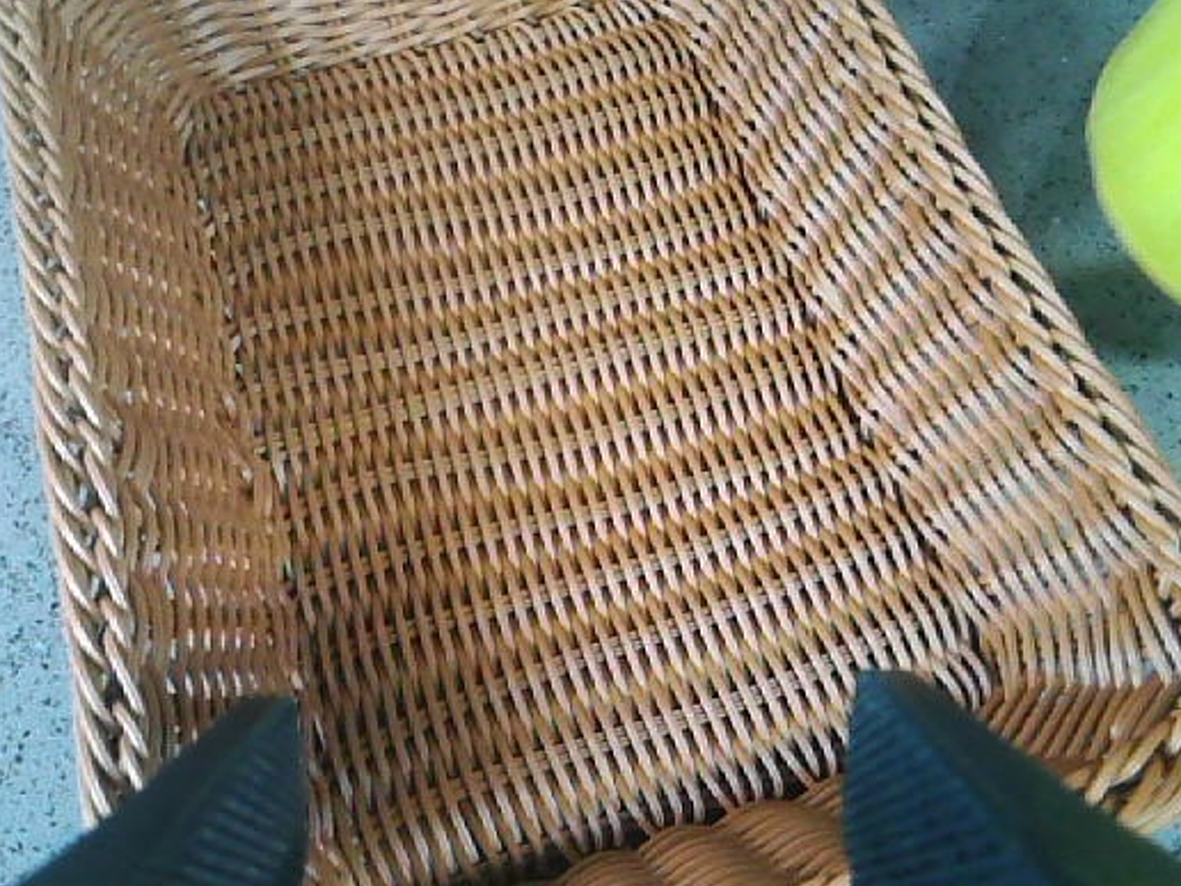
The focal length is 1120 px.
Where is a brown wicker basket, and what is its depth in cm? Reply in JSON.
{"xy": [559, 429], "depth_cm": 32.1}
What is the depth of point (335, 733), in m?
0.282
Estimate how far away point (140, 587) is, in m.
0.248
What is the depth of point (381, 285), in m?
0.341
